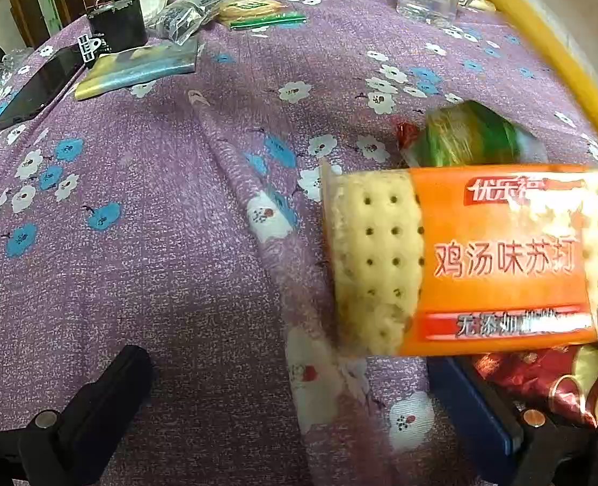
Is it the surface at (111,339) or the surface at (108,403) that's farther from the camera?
the surface at (111,339)
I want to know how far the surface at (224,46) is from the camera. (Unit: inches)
10 inches
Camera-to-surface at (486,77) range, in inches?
10 inches
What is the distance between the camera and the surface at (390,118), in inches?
7 inches
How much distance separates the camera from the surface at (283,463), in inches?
3 inches
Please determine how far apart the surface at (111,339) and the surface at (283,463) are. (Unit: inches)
3 inches
